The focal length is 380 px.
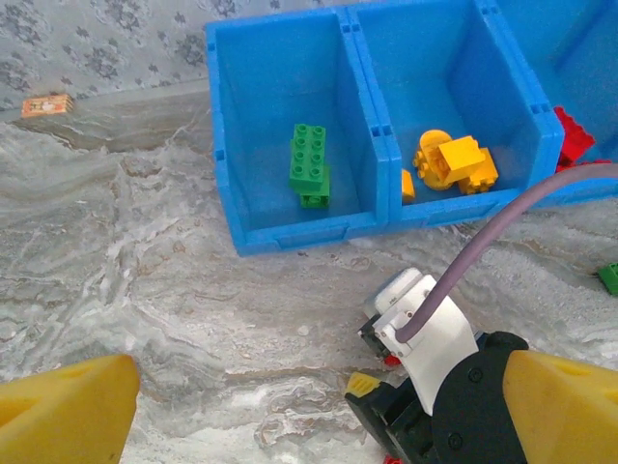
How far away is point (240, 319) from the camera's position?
39.2 cm

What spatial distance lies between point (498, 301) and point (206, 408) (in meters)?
0.314

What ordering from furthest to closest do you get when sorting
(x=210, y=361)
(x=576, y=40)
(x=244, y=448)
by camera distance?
(x=576, y=40) > (x=210, y=361) > (x=244, y=448)

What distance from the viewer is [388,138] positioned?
0.341 meters

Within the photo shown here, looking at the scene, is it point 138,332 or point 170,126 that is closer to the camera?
point 138,332

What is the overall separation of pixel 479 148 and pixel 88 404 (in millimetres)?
445

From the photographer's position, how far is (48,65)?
47.7 centimetres

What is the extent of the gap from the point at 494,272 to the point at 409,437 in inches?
9.39

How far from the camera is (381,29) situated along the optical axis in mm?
431

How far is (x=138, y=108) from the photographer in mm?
501

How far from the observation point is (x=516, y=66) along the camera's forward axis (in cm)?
37.3

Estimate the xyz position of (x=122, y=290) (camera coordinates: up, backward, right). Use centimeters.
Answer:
(-6.2, -40.6, -20.6)

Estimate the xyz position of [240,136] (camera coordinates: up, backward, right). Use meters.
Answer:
(0.117, -0.462, -0.089)

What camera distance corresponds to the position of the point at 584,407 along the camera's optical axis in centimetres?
6.6

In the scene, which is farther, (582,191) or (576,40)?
(576,40)

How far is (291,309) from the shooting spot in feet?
1.297

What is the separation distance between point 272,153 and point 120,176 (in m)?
0.189
